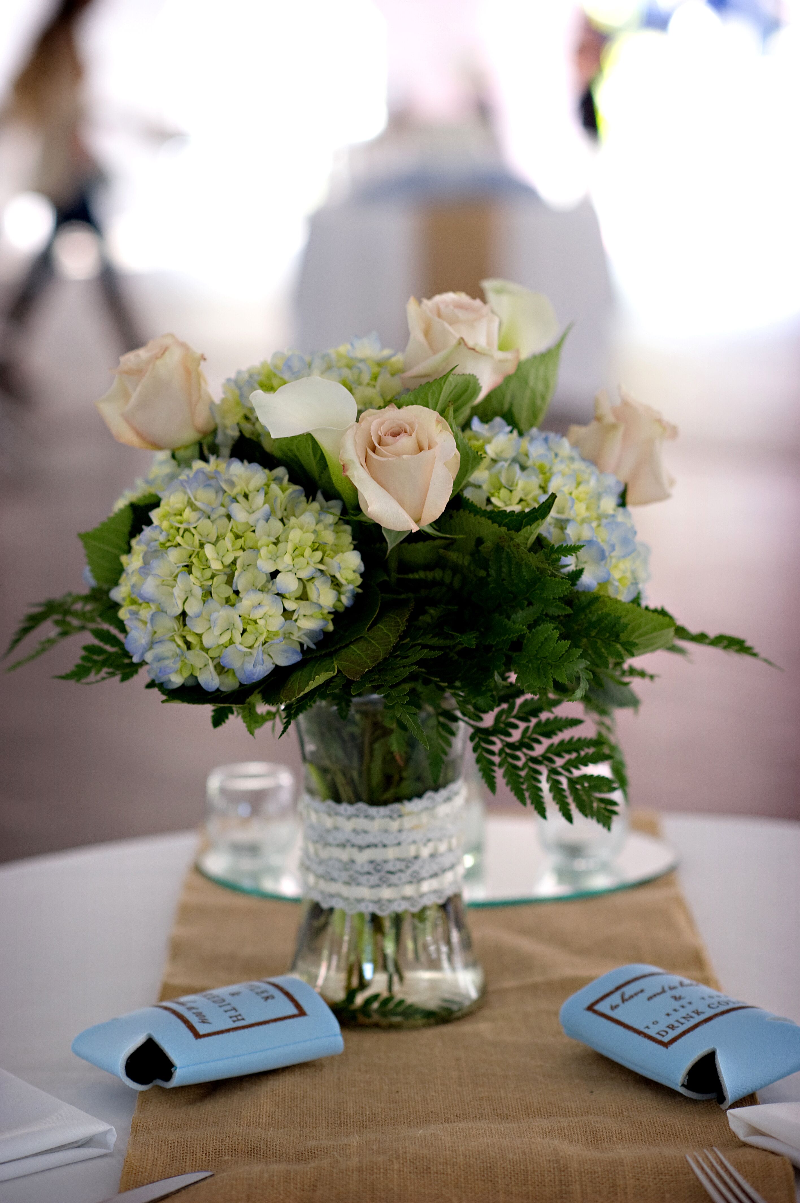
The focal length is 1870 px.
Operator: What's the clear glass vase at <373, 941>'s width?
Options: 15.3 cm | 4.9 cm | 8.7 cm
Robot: 8.7 cm
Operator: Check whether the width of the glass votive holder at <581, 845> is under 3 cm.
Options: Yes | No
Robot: No
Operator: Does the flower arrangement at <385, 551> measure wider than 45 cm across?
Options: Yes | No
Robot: No
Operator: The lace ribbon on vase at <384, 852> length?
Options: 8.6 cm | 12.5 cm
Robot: 8.6 cm
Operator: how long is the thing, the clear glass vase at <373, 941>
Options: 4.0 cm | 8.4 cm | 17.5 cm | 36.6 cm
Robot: 17.5 cm
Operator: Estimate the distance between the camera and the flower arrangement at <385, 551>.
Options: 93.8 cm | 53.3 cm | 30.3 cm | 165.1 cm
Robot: 93.8 cm
